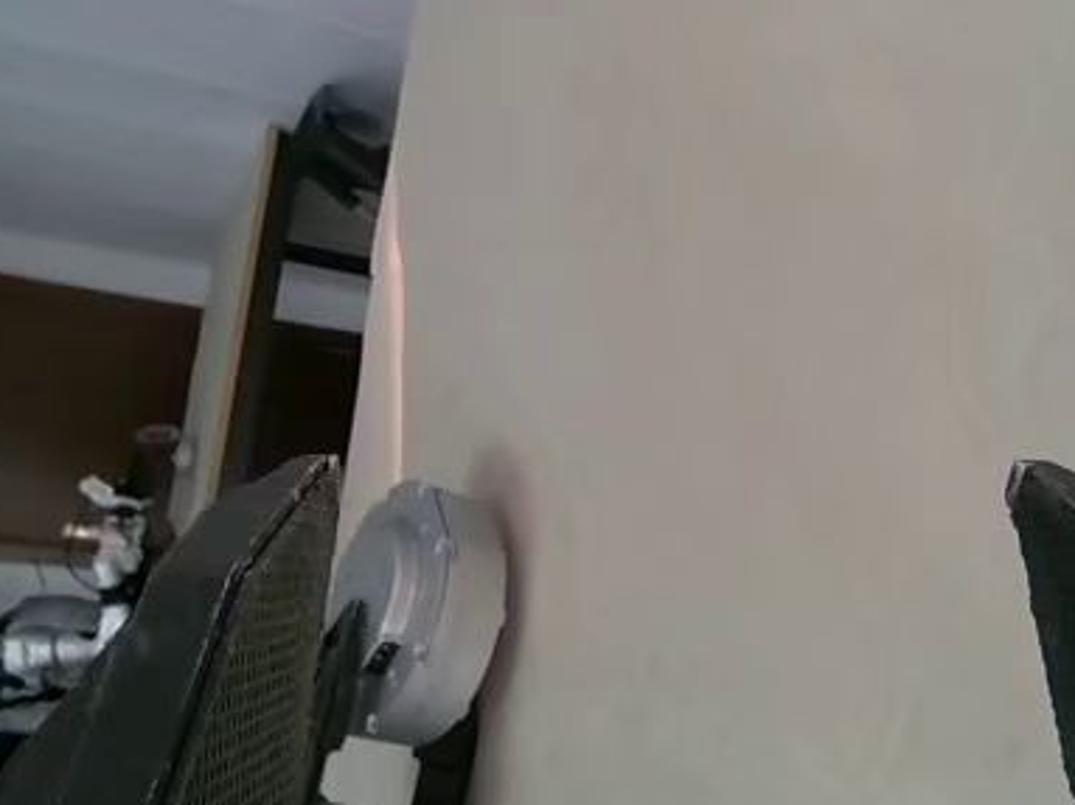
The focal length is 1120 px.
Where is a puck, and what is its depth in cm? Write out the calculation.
Pixel: (419, 610)
Edge pixels: (388, 740), (444, 488)
Size in the image = √((444 − 388)² + (740 − 488)²) = 258 px
Physical size ≈ 9.8 cm
Depth = focal length × physical size ÷ size in the image = 1120 × 9.8 ÷ 258 = 42.5 cm
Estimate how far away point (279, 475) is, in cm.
10.2
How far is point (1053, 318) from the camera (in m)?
0.21
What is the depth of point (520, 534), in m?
0.45
